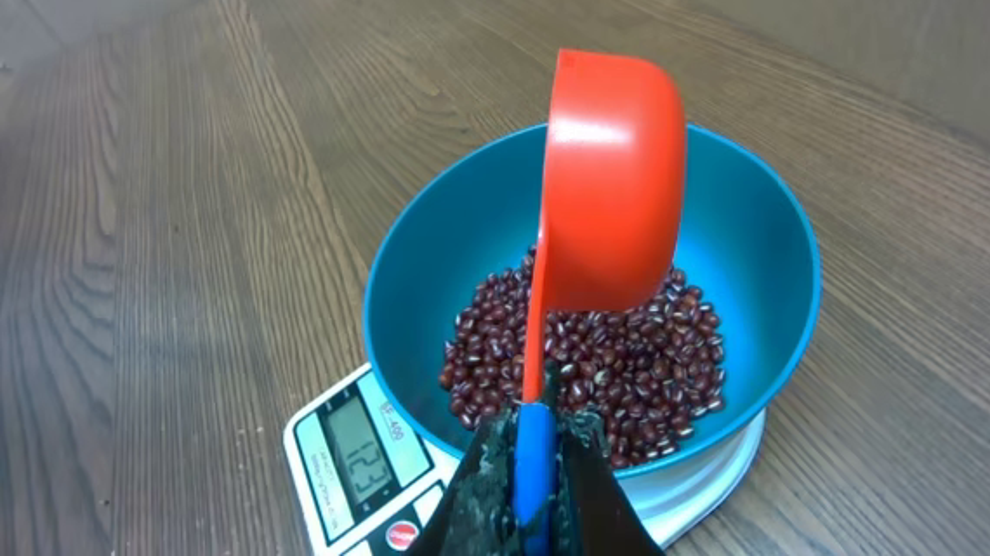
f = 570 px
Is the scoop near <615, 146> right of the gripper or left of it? Right, judging by the image.
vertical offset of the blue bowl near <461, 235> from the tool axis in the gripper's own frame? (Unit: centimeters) The gripper should go 3.9 cm down.
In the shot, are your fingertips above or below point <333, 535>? In the shot, the fingertips are above point <333, 535>.
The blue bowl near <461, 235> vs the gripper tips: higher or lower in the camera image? In the camera image, the blue bowl near <461, 235> appears higher than the gripper tips.
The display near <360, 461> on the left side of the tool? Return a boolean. true
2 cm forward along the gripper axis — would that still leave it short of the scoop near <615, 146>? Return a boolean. true
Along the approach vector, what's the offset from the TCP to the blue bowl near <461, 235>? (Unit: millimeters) Estimated 176 mm.
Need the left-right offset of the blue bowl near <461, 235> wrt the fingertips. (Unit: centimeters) About 4.4 cm left, I think.
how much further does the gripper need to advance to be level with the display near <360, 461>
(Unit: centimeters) I'd say 12.7 cm.
